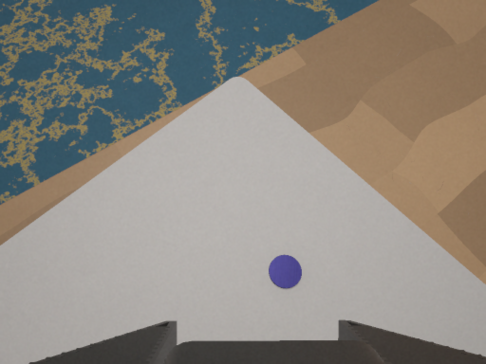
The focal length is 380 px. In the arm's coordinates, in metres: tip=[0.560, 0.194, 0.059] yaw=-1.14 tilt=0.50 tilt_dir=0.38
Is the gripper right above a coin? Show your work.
Coin: pixel (285, 271)
Where the gripper would land: (243, 339)
Error right in the picture ~ 0.029 m
Error up in the picture ~ 0.044 m
Picture right, in the arm's axes = (cos(yaw), sin(yaw)) = (cos(-1.14), sin(-1.14)) = (0.418, -0.909)
Picture up, in the arm's axes = (-sin(yaw), cos(yaw)) = (0.909, 0.418)
Move = error right * picture right + error up * picture up = 0.029 * (0.418, -0.909) + 0.044 * (0.909, 0.418) = (0.052, -0.008) m
New position = tip + move = (0.560, 0.194) + (0.052, -0.008) = (0.612, 0.186) m
Length of the move = sqrt(0.052**2 + (-0.008)**2) = 0.053 m
Lined up (within 0.02 m)? 0.053 >= 0.02, so no
